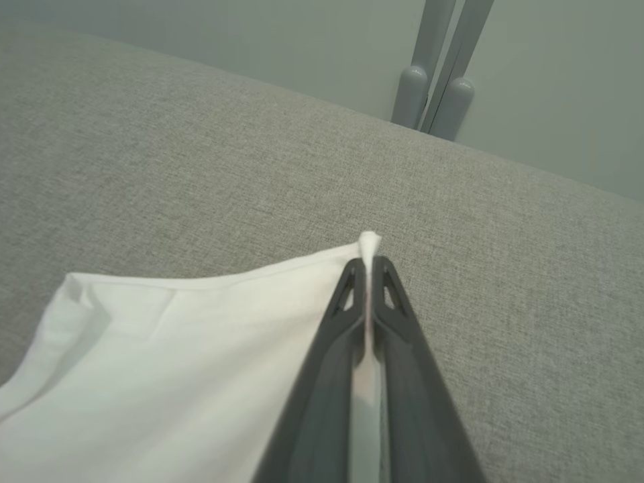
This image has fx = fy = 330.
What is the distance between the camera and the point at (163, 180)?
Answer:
18.0 centimeters
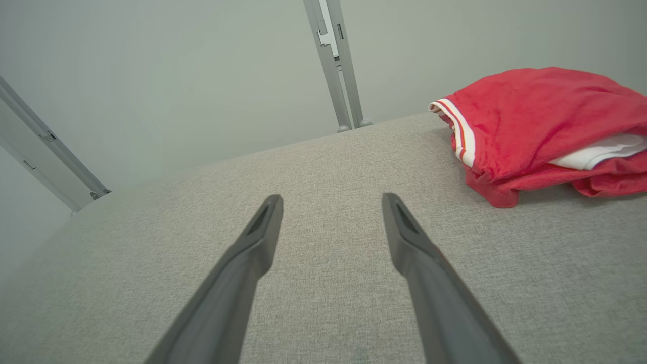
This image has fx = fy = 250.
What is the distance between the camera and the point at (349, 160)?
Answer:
35.0 centimeters
